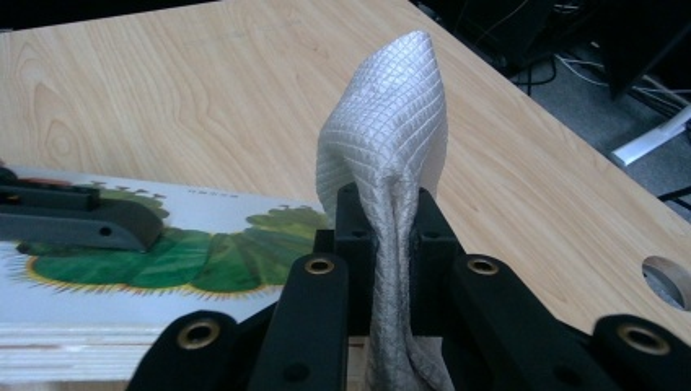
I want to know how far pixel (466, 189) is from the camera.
331 millimeters

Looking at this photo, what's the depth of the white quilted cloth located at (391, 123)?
91 millimeters

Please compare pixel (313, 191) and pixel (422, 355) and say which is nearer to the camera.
Pixel (422, 355)

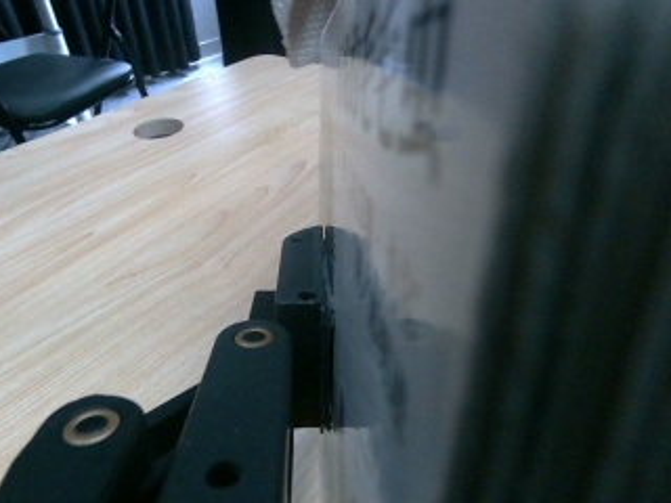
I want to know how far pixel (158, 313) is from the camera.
252 millimeters

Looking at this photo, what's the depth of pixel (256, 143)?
418 millimeters

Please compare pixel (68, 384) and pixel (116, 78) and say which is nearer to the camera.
Pixel (68, 384)

